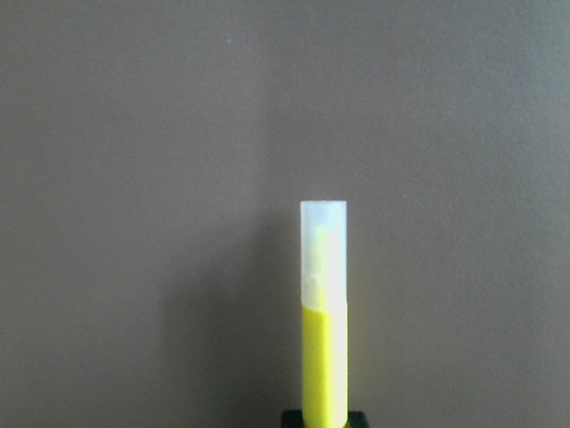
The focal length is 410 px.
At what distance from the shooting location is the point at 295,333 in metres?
0.151

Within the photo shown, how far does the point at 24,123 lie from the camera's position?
149mm

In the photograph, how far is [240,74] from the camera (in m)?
0.148

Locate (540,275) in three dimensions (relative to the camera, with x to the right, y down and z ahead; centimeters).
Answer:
(9.3, 2.3, 15.0)

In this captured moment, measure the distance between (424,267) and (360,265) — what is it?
2.3 cm

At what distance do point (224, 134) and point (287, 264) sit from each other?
0.172 ft

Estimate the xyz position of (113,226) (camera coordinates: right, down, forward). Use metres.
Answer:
(-0.063, 0.005, 0.150)

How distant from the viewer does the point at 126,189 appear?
0.150 metres

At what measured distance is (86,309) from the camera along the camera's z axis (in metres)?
0.152

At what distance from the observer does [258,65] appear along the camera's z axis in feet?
0.484

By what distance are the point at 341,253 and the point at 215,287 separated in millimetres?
54

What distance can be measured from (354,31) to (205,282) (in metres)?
0.105

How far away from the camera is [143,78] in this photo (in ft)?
0.485

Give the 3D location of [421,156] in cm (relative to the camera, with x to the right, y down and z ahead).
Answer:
(4.9, -2.0, 14.9)

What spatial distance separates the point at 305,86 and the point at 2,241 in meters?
0.125

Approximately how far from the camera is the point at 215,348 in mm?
152

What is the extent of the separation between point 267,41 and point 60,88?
77 mm

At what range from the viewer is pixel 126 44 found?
0.147m
